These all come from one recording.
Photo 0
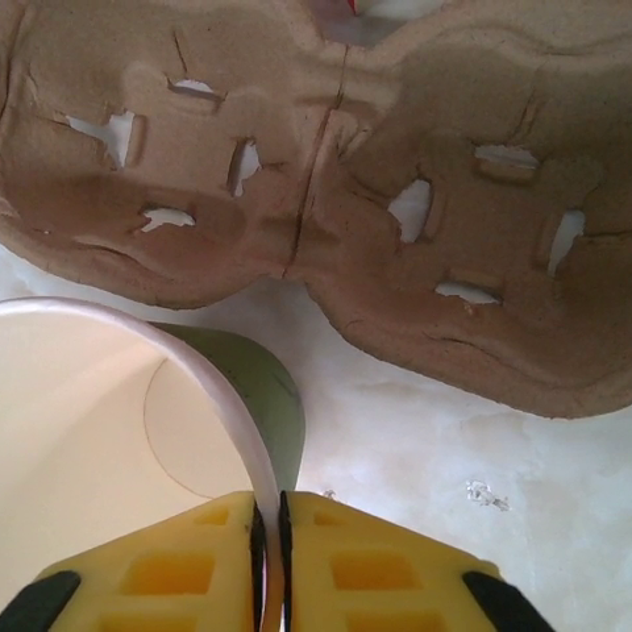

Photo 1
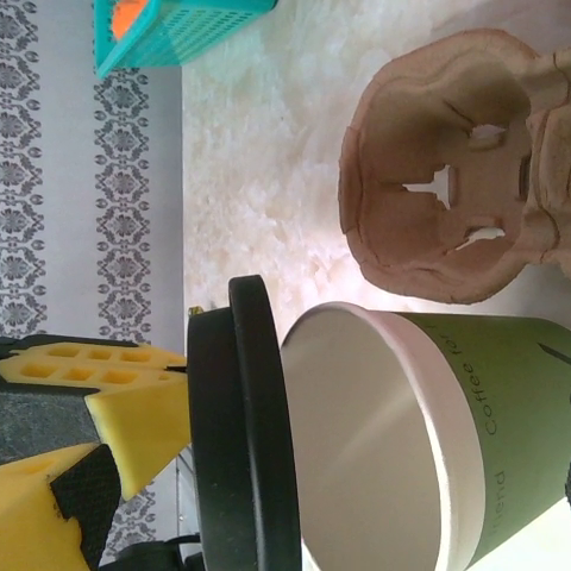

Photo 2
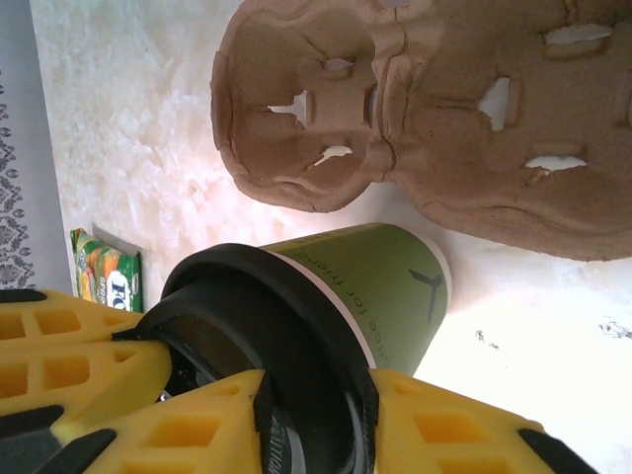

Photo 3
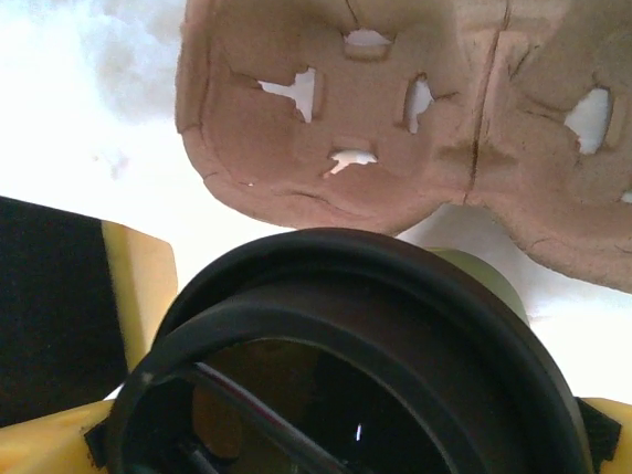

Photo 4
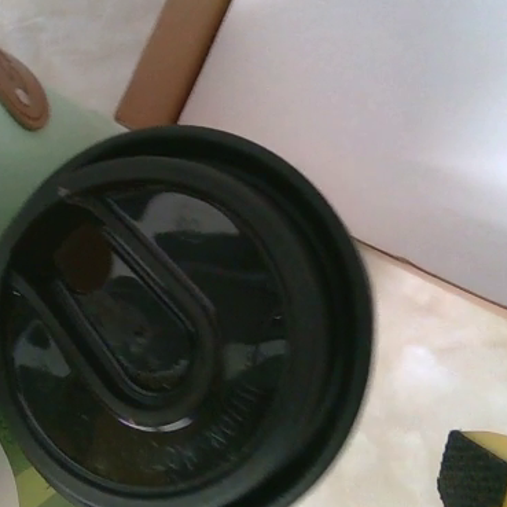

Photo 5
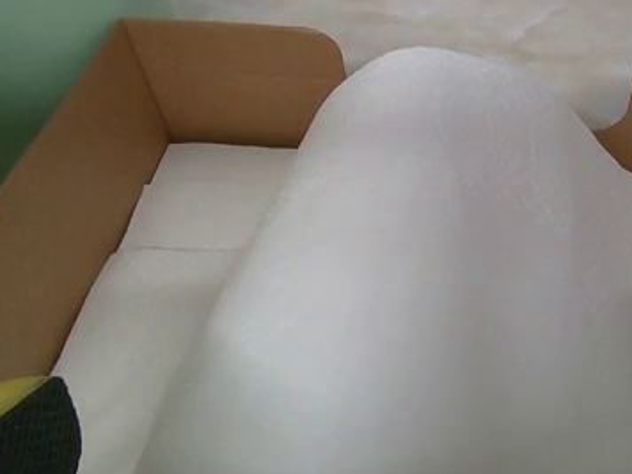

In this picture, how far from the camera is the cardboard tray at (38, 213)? About 17.0 centimeters
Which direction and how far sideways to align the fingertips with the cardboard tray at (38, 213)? Left: 9.2 centimeters
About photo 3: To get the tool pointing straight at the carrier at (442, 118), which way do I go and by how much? Right: 2.9 centimeters, up: 5.0 centimeters
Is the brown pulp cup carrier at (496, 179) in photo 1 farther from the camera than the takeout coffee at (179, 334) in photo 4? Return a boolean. True
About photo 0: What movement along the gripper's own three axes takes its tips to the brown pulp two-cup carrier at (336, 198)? Right: 1.9 centimeters, up: 3.9 centimeters, forward: 8.5 centimeters
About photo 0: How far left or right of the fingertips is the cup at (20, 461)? Left: 6.5 centimeters
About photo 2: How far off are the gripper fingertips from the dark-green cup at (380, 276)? About 5.2 centimeters
